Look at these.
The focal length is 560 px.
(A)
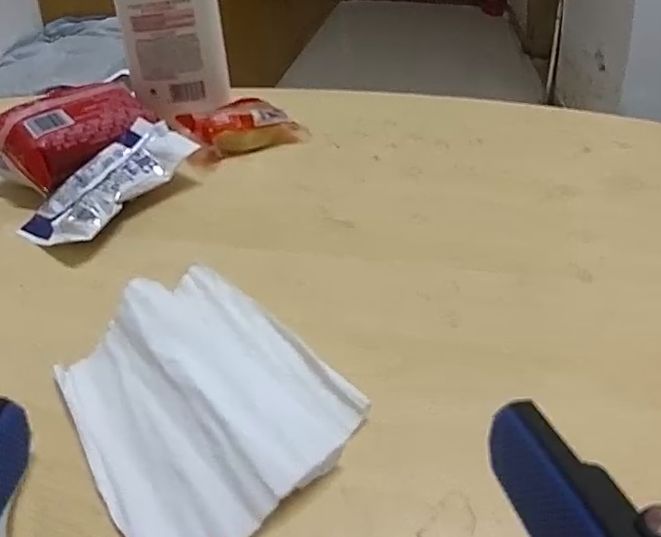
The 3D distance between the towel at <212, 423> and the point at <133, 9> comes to 317 millimeters.
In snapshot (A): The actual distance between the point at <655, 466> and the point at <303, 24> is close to 2993 millimeters.
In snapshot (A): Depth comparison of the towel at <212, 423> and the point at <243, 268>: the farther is the point at <243, 268>.
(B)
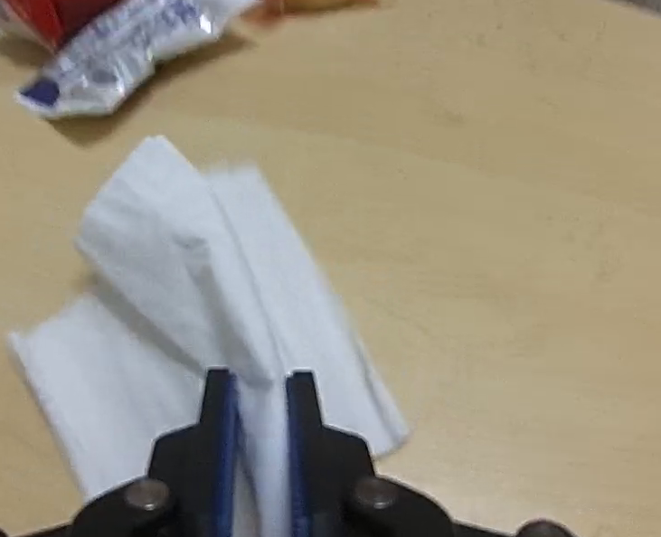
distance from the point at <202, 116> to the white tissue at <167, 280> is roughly 108 millimeters
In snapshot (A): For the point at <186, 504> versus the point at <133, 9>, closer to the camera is the point at <186, 504>.
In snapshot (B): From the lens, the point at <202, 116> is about 222 millimeters away.
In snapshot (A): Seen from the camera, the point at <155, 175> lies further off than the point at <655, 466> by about 143 millimeters.
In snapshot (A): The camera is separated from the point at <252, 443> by 181 millimeters.
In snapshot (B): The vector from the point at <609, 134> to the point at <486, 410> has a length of 154 millimeters.
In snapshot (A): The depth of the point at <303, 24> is 2816 millimeters.
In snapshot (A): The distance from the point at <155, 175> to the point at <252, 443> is 204 millimeters.
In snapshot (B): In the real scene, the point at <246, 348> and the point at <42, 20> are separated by 216 millimeters, point to point.
